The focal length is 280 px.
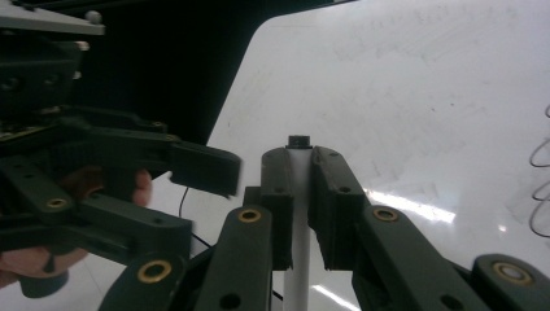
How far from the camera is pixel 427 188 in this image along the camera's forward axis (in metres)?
0.191

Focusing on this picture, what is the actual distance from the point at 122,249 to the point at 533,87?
0.238m

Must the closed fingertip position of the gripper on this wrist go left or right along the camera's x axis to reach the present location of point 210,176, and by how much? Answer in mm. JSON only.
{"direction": "left", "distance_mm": 46}

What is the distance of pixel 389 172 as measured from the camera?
21.0cm

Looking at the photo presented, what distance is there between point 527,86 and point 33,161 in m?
0.278

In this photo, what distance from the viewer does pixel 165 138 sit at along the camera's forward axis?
167 mm

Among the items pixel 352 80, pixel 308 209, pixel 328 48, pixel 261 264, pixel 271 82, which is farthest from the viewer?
pixel 271 82

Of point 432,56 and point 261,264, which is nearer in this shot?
point 261,264

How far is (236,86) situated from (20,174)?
284mm

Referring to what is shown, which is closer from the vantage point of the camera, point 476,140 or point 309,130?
point 476,140

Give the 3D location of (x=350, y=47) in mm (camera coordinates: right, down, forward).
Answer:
(75, -106, 276)

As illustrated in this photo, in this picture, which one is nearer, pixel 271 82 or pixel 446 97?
pixel 446 97

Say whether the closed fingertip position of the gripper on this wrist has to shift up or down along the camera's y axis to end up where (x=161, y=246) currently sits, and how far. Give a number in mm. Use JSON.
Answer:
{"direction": "down", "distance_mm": 25}

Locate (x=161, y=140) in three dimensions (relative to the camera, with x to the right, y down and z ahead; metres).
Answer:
(-0.065, -0.008, 0.162)

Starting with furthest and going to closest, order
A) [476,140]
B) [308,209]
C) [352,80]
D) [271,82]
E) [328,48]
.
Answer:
[271,82] > [328,48] > [352,80] > [476,140] > [308,209]

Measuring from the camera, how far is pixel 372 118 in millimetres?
235

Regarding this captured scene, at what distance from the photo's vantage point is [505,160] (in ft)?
0.557

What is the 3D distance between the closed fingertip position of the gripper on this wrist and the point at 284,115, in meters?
0.193

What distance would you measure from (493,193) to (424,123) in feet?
0.210

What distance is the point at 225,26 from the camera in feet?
1.855

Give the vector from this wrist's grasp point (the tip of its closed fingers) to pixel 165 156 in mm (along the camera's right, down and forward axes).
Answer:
(-73, -6, 54)

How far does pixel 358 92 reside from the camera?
0.252m

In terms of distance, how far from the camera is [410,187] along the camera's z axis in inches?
7.79

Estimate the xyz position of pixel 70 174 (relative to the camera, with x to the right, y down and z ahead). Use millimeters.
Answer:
(-110, 10, 151)

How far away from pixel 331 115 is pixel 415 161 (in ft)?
0.287

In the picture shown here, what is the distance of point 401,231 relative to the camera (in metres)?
0.066

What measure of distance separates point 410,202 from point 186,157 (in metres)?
0.152
